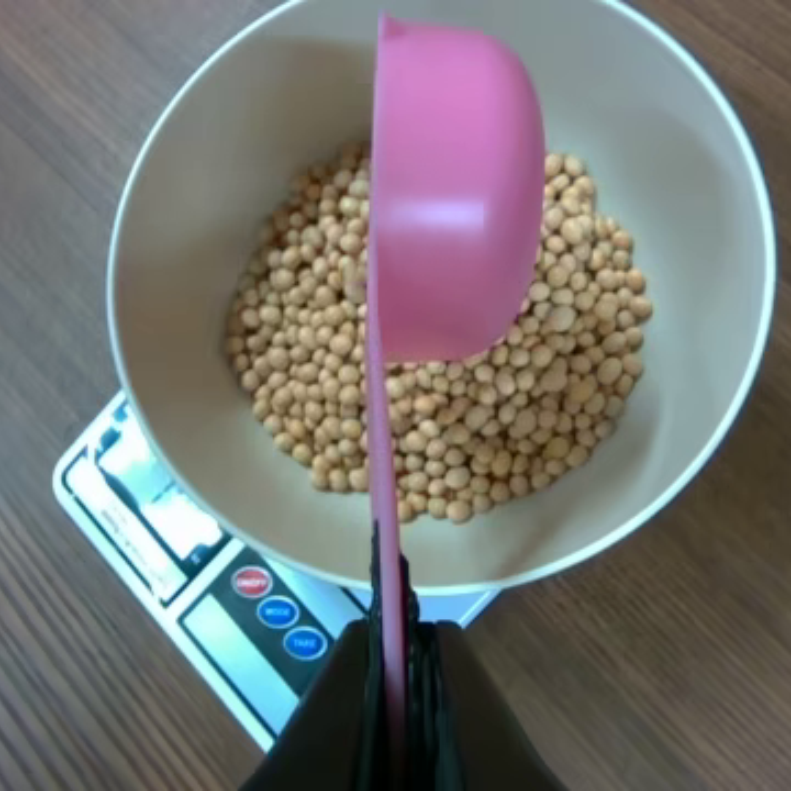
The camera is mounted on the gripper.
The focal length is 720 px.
The pink scoop at pixel (460, 128): lateral and vertical shift needed to align the TCP?
(1) 0.008 m to the right and 0.063 m down
(2) 0.008 m to the right and 0.063 m up
(2)
To center the gripper on the white bowl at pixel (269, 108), go left or right?
(1) left
(2) right
(1)
How far are the fingers' ends from the white kitchen scale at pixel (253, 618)?
(1) 0.039 m
(2) 0.082 m
(3) 0.019 m
(4) 0.171 m
(4)
In the direction the gripper is pointing, how far off is the white bowl?
(1) 0.161 m
(2) 0.078 m
(1)
Distance from the jaw tips to the pink scoop at pixel (460, 128) along the approach axis?
(1) 0.041 m
(2) 0.068 m
(1)
